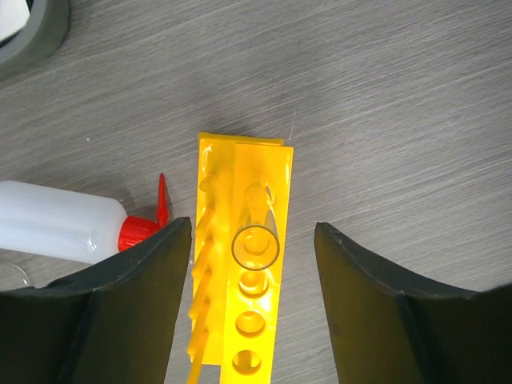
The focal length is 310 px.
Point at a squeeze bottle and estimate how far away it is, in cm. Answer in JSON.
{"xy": [46, 222], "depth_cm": 25.0}
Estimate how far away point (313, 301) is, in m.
0.323
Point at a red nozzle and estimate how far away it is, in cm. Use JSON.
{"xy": [138, 228], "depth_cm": 26.6}
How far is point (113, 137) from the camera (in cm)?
29.0
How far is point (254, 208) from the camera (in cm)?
19.6
